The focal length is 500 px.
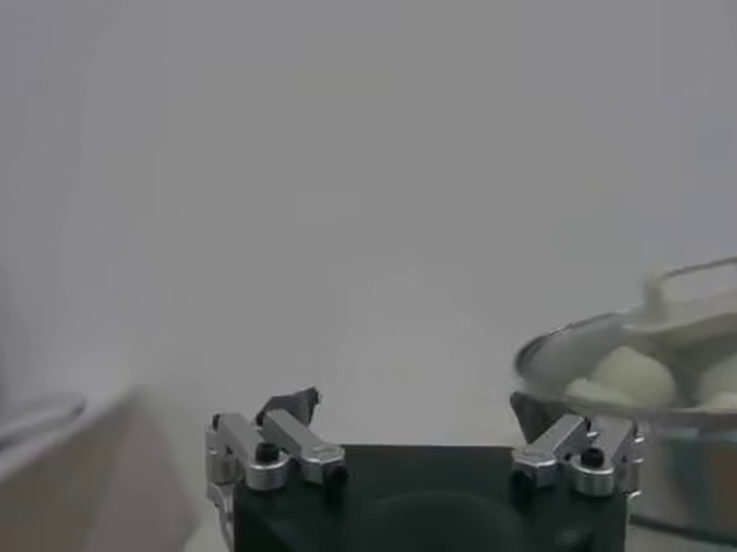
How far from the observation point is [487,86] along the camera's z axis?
1.807 ft

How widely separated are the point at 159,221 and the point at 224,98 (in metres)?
0.160

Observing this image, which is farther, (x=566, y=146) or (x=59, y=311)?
(x=59, y=311)

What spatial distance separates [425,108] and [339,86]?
100 mm

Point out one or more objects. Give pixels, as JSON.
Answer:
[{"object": "cover", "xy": [703, 300]}]

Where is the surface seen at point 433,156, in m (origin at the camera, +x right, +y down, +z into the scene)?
(0.075, -0.136, 0.563)

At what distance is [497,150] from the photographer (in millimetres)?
559

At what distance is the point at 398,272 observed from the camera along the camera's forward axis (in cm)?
58.1

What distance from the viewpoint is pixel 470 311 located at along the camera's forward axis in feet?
1.909

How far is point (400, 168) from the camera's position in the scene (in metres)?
0.567

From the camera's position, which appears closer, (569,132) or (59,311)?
(569,132)

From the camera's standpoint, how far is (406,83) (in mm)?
555

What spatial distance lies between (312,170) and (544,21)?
30.9cm

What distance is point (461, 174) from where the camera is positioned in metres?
0.564

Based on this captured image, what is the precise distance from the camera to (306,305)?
0.589 metres

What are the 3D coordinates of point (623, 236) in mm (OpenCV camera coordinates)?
(301, -47, 563)

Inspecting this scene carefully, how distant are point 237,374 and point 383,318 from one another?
0.186 m
